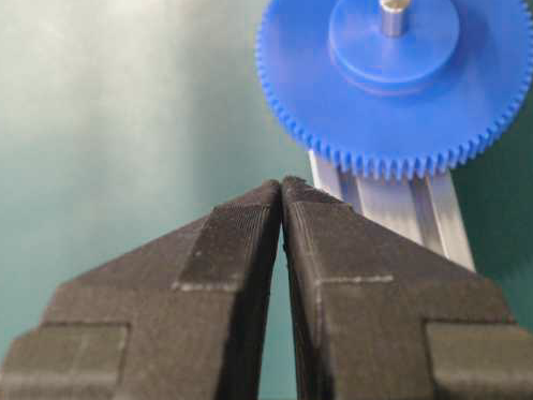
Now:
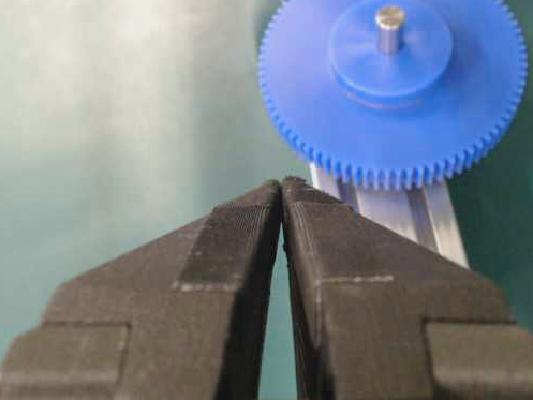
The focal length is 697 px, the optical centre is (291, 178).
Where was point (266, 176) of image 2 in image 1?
[262, 162]
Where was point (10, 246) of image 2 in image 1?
out of view
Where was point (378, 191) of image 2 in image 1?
[378, 180]
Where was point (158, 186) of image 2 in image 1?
[150, 171]
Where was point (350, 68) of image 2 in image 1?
[351, 51]
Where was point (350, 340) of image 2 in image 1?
on the gripper
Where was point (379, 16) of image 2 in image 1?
out of view
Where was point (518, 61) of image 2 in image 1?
[527, 47]
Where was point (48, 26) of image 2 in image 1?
[36, 1]
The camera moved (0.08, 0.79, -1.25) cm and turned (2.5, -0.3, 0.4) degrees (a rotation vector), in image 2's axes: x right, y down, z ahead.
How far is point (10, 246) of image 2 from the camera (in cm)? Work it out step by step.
Same point in image 1: out of view, so can't triangulate
Depth by eye ≈ 35.0 cm
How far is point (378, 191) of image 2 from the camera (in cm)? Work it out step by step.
Same point in image 1: (378, 180)
Lens distortion: small
Without the rotation = (378, 180) rotated by (-2.5, 0.3, -0.4) degrees = (382, 210)
Disparity in y = 210 - 191 = 19 px
Pixels from centre = 210 - 178 = 32 px
Depth = (focal length * move down - pixels from centre * move ahead) / disparity = (697 * 0.79 - 32 * (-1.25)) / 19 = (550.63 - (-40)) / 19 = 590.63 / 19 = 31.1 cm
